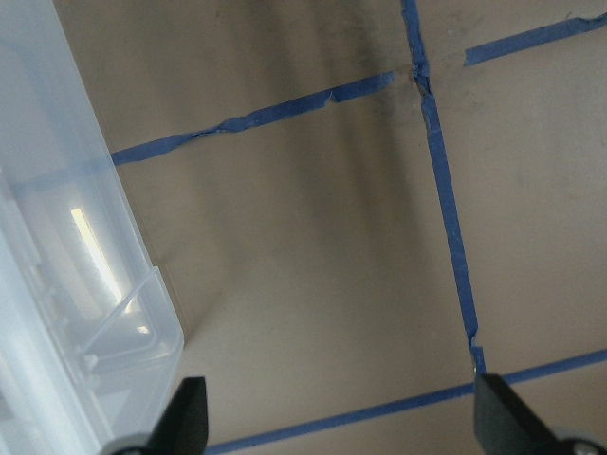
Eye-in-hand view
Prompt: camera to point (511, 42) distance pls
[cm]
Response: 27.6

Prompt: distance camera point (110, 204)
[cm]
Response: 29.7

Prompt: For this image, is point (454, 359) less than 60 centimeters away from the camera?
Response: yes

